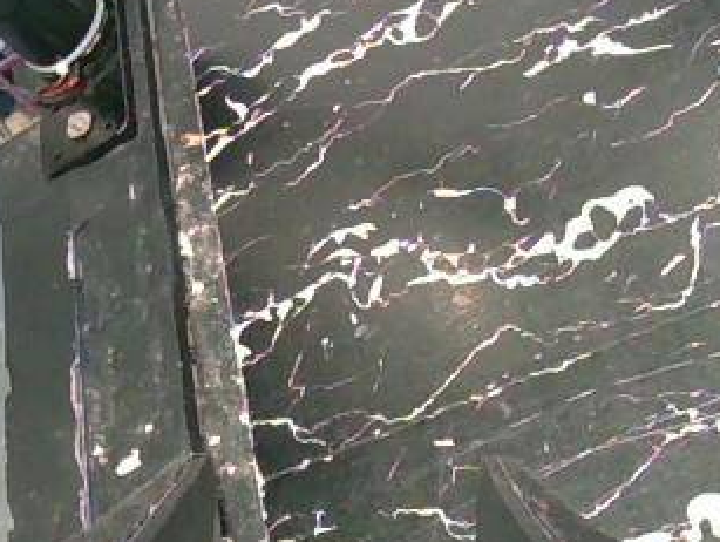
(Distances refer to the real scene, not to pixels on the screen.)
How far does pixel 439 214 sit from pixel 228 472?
0.155 meters

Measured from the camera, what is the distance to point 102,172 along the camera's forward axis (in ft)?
1.826

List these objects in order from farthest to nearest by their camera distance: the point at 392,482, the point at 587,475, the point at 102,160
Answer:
the point at 102,160, the point at 392,482, the point at 587,475

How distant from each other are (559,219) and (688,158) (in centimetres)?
5.6

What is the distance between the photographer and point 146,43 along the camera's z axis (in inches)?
23.14

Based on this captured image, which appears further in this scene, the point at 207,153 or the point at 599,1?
the point at 207,153

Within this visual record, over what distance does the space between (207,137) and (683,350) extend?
29.1cm

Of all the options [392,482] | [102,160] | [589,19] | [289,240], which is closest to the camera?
[392,482]

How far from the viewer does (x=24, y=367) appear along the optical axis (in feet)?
1.693

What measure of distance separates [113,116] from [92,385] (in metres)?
0.173

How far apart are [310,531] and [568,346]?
0.439 ft

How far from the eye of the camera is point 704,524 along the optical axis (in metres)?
0.314

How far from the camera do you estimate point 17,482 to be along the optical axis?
0.481 meters

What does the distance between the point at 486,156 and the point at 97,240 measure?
0.239 meters

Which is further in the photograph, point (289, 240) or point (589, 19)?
point (289, 240)

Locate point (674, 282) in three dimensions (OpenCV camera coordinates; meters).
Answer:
(0.121, 0.005, 0.356)

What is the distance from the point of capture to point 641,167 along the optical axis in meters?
0.384

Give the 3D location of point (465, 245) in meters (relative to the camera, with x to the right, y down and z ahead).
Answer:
(0.046, -0.011, 0.409)

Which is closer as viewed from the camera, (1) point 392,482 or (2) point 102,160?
(1) point 392,482

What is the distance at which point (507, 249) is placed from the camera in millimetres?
398

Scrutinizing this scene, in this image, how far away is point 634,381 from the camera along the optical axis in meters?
0.347

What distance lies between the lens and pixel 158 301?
0.493 m

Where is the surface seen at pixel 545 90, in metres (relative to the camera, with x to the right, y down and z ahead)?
(0.083, -0.080, 0.424)
